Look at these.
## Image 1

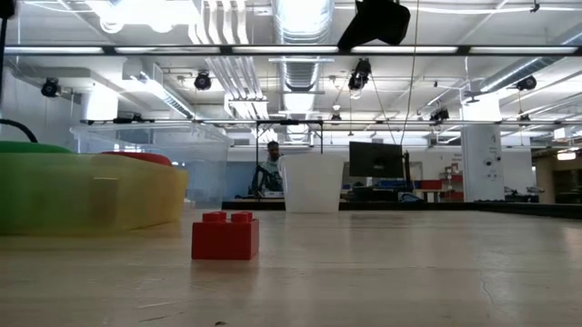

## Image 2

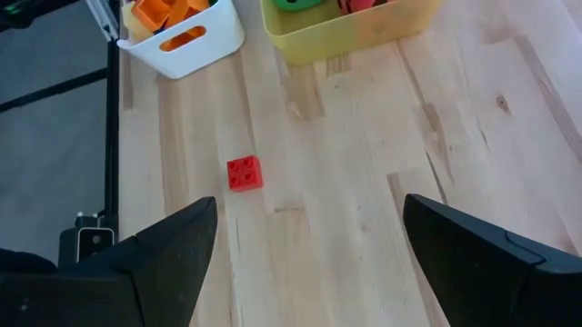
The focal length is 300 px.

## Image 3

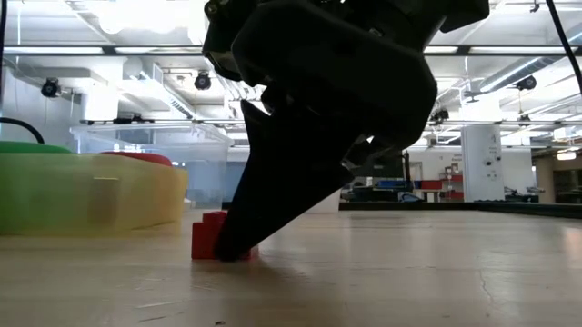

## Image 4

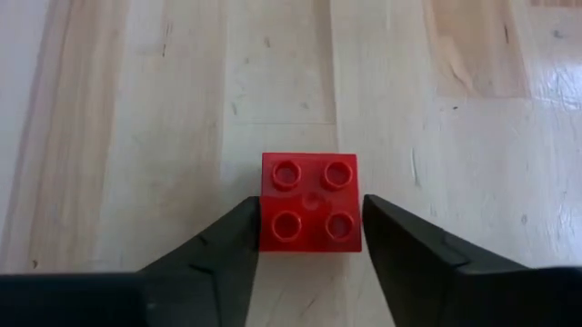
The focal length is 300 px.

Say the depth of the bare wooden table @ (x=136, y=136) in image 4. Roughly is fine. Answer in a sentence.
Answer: The distance from the camera to the bare wooden table @ (x=136, y=136) in image 4 comes out to 112mm.
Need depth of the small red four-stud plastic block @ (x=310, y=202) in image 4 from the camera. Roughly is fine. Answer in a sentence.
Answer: The range from the camera to the small red four-stud plastic block @ (x=310, y=202) in image 4 is 90mm.
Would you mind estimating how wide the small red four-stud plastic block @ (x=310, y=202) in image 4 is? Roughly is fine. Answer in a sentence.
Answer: A gripper closing on the small red four-stud plastic block @ (x=310, y=202) in image 4 needs an opening of about 30mm.
